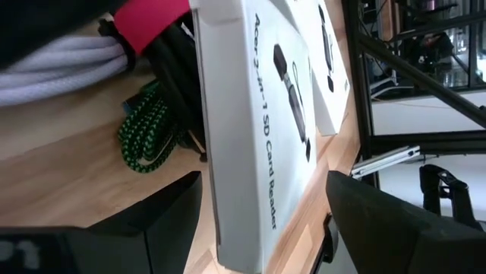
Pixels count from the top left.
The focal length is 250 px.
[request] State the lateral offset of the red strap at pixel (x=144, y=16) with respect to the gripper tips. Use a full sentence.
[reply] The sideways correction needed to align the end effector with the red strap at pixel (x=144, y=16) is 1.7 in to the left.
